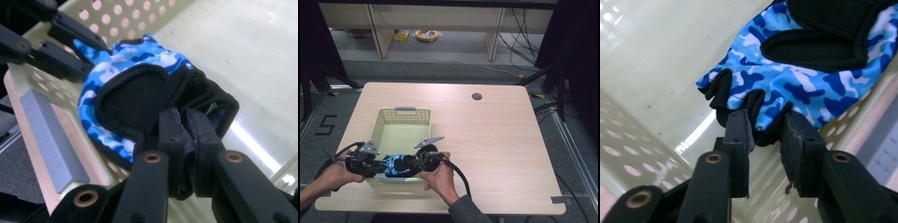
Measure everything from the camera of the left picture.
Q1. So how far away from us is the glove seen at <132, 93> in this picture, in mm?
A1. 116 mm.

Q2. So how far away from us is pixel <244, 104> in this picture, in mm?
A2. 167 mm.

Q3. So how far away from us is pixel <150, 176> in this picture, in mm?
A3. 61 mm.

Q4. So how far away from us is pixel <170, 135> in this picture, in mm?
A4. 79 mm.

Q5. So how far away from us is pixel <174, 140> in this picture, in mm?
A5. 75 mm.

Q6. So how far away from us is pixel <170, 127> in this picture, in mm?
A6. 85 mm.

